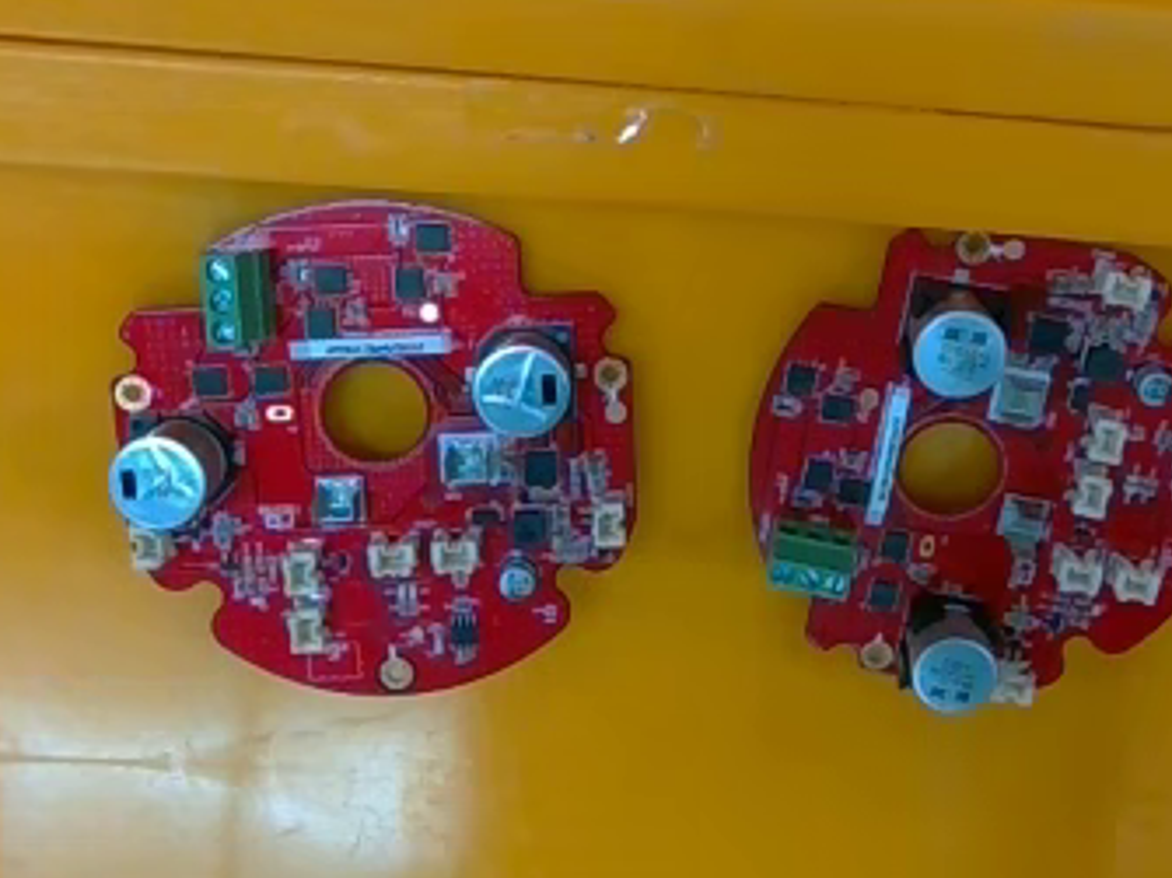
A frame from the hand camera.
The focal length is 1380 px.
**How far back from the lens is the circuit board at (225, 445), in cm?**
The depth is 24.5 centimeters.

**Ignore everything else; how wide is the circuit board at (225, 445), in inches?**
Approximately 3.4 inches.

